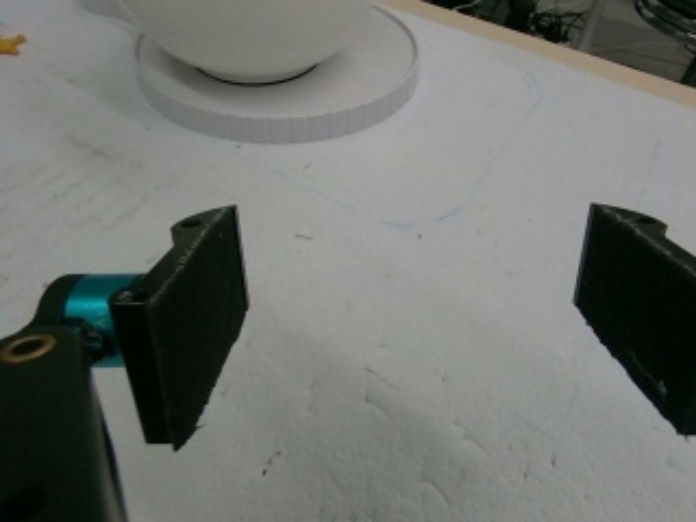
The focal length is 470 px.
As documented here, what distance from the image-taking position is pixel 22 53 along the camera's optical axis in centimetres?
29.3

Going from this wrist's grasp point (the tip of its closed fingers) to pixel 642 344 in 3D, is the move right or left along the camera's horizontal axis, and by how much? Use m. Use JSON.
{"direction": "right", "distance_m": 0.044}

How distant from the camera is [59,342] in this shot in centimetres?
6.9

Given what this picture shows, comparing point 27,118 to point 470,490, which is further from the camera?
point 27,118

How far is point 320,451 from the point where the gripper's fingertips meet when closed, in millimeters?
62

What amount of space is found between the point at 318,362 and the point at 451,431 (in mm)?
49

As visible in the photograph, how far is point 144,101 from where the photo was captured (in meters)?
0.26

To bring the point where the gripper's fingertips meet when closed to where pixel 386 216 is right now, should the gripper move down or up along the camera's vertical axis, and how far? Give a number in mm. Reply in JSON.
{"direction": "up", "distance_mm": 28}

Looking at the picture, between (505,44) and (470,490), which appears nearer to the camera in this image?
(470,490)

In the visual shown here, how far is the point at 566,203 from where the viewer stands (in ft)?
0.72

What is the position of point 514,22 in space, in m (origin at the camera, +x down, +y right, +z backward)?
(-0.798, 0.558, -1.547)

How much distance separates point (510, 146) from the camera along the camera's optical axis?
0.25 m

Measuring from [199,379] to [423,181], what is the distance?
0.16 meters

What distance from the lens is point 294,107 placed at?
0.24 m

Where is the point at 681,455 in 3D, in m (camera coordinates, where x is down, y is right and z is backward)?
(0.062, 0.106, -0.143)

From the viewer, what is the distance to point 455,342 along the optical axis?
0.17m

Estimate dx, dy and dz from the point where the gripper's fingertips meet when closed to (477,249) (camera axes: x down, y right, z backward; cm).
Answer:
(-1.4, 4.0, -8.7)

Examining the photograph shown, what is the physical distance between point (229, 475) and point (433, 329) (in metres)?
0.08

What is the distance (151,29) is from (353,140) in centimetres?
10.7

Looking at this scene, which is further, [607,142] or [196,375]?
[607,142]

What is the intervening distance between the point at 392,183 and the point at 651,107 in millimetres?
184

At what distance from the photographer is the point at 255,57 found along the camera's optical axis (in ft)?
0.74

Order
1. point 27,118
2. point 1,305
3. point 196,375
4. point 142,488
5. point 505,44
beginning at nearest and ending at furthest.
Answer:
point 196,375
point 142,488
point 1,305
point 27,118
point 505,44

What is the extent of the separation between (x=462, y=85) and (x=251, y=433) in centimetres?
23.6

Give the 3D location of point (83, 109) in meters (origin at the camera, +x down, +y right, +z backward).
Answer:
(-0.080, -0.139, -0.255)

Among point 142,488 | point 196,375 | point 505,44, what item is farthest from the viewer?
point 505,44

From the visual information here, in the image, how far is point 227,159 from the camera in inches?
9.10
